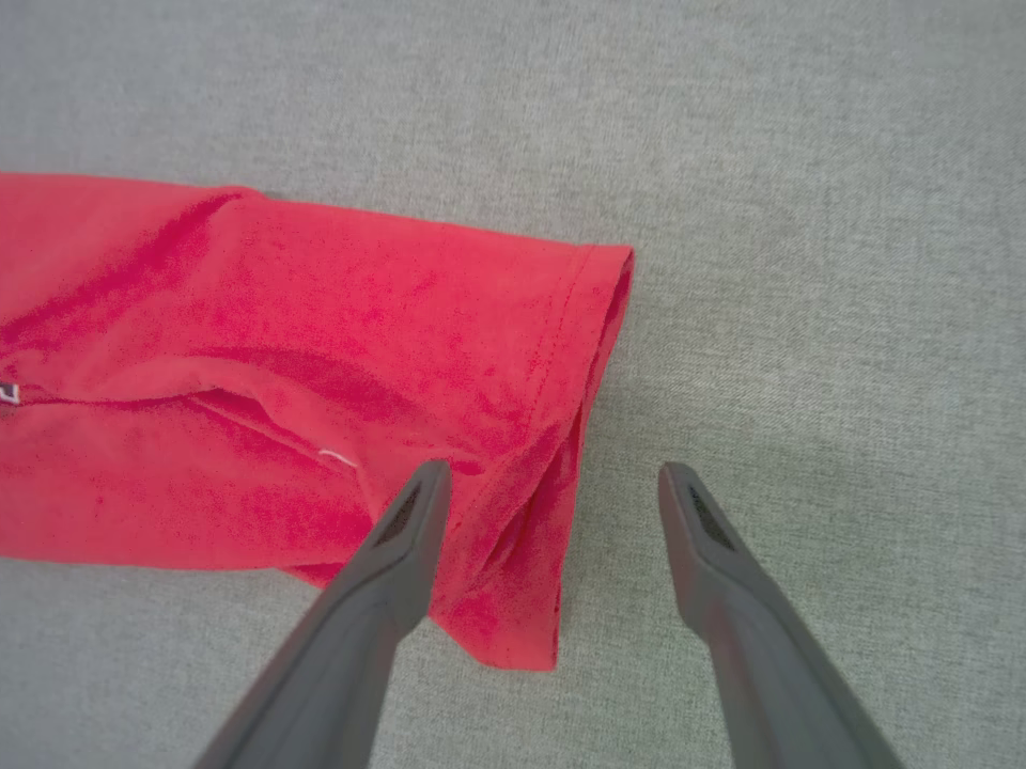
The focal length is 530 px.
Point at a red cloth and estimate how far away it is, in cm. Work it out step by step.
Position in the image: (246, 340)
Edge pixels: (194, 569), (252, 191)
Apparent size = √((252 - 194)² + (569 - 191)²) = 382 px
True size ≈ 13.0 cm
Distance = focal length · true size / apparent size = 530 · 13.0 / 382 = 18.0 cm
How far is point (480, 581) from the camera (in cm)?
14.6
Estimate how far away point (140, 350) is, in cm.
18.2
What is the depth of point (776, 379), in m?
0.17
